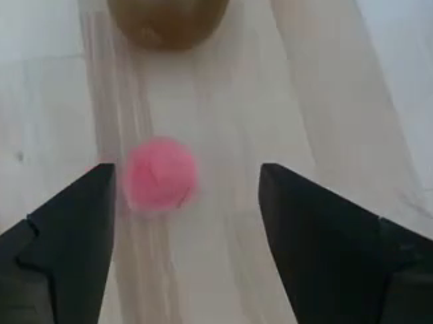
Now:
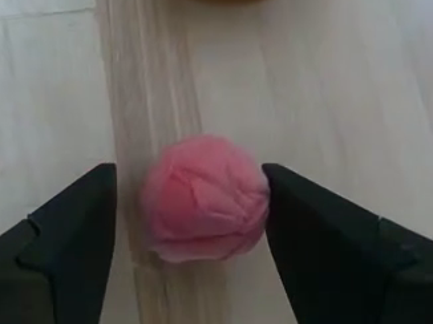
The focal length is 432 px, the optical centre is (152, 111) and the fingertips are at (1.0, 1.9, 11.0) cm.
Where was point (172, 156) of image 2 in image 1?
[139, 151]
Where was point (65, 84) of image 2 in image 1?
[65, 103]
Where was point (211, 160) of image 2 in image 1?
[166, 155]
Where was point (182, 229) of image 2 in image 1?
[146, 196]
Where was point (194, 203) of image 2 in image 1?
[155, 183]
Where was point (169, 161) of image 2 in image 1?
[137, 154]
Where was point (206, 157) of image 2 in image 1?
[163, 153]
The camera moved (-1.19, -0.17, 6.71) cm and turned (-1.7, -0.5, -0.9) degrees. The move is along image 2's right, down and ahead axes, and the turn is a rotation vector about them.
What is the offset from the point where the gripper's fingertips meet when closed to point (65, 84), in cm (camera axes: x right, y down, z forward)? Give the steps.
Match in image 1: (65, 103)
Lens distortion: small
Corrected for the turn = (65, 103) rotated by (1.7, 0.5, 0.9) degrees = (69, 89)
Parallax in y = 89 − 84 = 5 px, too small to triangulate
Depth ≈ 11.9 cm
Right of the camera = (x − centre x) × depth ÷ focal length = (65 − 152) × 11.9 ÷ 432 = -2.4 cm
Down from the camera = (y − centre y) × depth ÷ focal length = (84 − 111) × 11.9 ÷ 432 = -0.7 cm
From the fingertips = (right, down, depth) − fingertips = (-2.4, -0.7, 11.9) − (1.0, 1.9, 11.0) = (-3.4, -2.6, 0.9) cm
Would closing now pinch that exact spot? no
